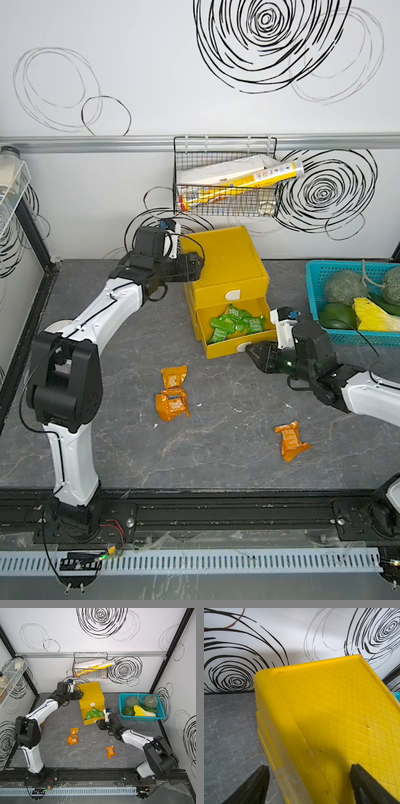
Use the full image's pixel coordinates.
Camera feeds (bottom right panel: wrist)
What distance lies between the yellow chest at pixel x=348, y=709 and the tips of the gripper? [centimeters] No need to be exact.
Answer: 7 cm
